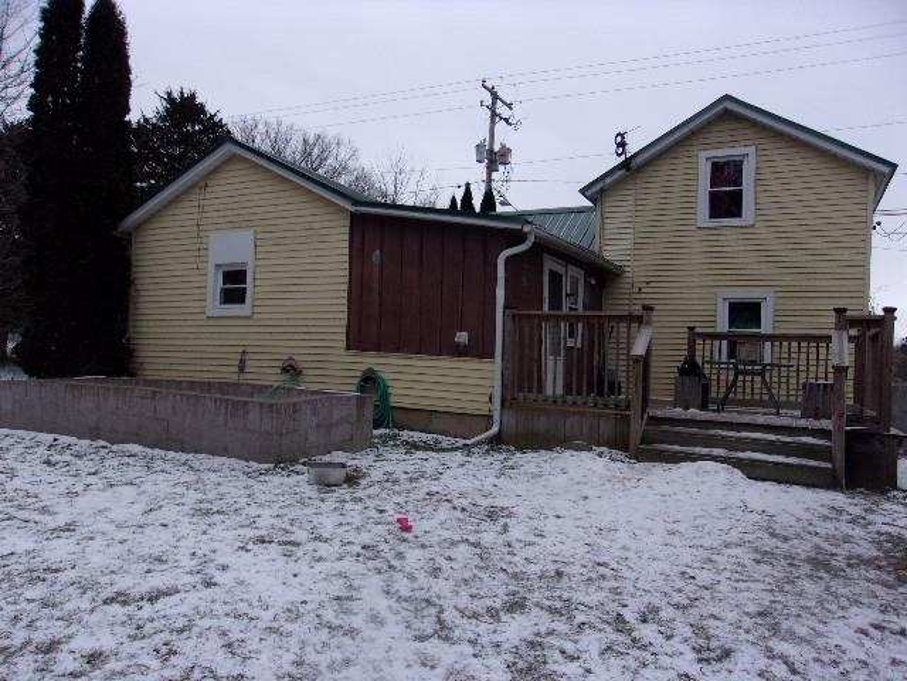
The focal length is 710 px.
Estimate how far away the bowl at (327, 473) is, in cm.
628.9
